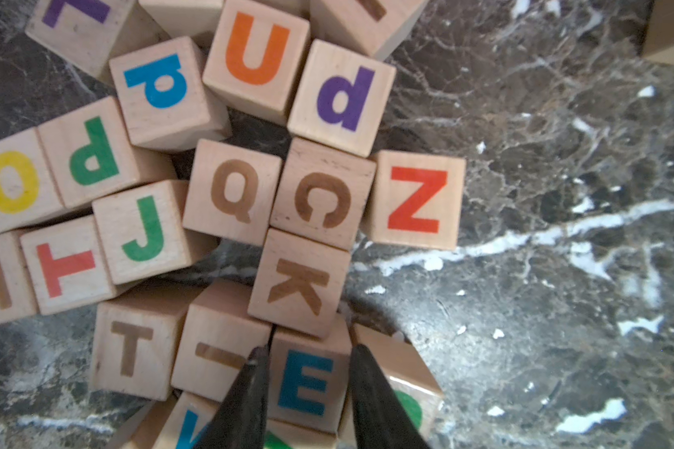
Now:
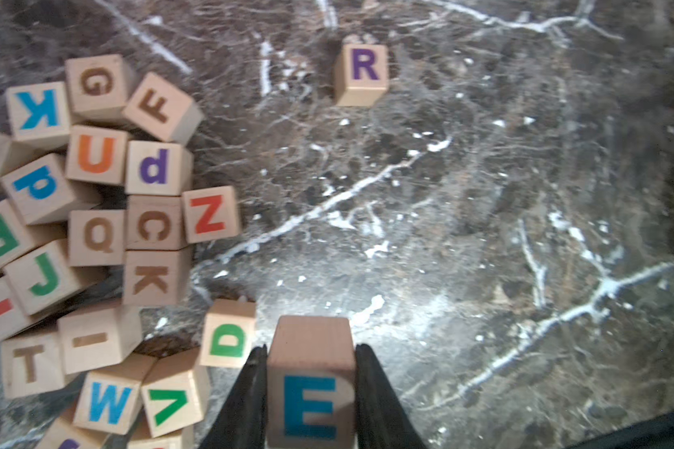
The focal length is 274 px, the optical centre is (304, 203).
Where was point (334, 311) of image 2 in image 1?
[537, 400]
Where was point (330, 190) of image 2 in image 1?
[586, 204]
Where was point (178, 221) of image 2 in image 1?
[361, 201]
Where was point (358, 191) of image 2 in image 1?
[635, 219]
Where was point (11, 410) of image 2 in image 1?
[73, 382]
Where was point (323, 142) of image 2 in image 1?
[598, 120]
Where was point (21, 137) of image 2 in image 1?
out of view
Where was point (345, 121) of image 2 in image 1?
[647, 91]
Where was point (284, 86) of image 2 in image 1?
[554, 6]
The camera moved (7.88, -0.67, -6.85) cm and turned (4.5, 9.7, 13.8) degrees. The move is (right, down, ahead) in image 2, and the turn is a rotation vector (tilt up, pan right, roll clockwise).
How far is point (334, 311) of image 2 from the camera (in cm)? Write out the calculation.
In image 1: (537, 400)
Lens distortion: small, but non-square pixels can throw off triangulation
Estimated depth ~ 20.3 cm
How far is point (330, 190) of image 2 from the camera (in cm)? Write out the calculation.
In image 1: (586, 204)
Lens distortion: small
With the camera's turn undone = (586, 204) rotated by (-4.5, -9.7, -13.8) degrees = (499, 171)
Parallax in x = 499 - 330 = 169 px
Pixels from centre = 499 - 304 = 195 px
Depth = (focal length * move right - pixels from centre * move ahead) / parallax = (274 * 7.88 - 195 * (-6.85)) / 169 = (2159.12 - (-1335.75)) / 169 = 3494.87 / 169 = 20.7 cm
